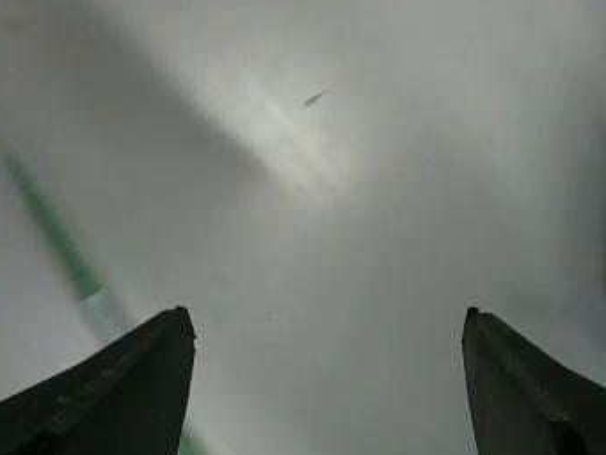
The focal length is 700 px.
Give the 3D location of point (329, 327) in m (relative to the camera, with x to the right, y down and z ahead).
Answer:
(0.010, 0.035, 0.242)

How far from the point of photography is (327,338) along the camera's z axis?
0.243 m

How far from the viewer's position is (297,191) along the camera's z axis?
0.737 feet

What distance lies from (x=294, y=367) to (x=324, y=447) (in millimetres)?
37

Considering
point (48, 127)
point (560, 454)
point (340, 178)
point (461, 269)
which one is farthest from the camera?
point (461, 269)

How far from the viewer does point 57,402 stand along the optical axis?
0.096m

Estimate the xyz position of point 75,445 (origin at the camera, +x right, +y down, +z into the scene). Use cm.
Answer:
(-2.9, 2.8, 9.1)

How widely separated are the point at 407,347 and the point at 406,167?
6.8 cm

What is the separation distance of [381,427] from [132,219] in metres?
0.122

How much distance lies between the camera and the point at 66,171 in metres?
0.202

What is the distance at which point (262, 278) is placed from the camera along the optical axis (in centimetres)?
22.9

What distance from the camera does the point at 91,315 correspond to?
0.215m

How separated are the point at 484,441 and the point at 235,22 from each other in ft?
0.450

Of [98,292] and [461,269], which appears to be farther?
[461,269]

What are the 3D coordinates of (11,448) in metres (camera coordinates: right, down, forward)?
(-0.032, 0.024, 0.078)

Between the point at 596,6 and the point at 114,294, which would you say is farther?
the point at 596,6

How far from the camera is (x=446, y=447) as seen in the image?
27.4 centimetres

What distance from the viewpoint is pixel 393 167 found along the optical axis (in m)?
0.233

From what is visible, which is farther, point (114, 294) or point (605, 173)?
point (605, 173)

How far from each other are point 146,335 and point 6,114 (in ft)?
0.316

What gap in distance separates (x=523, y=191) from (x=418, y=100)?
56 millimetres

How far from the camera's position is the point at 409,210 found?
23.9 cm

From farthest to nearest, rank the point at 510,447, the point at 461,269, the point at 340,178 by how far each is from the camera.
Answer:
the point at 461,269, the point at 340,178, the point at 510,447
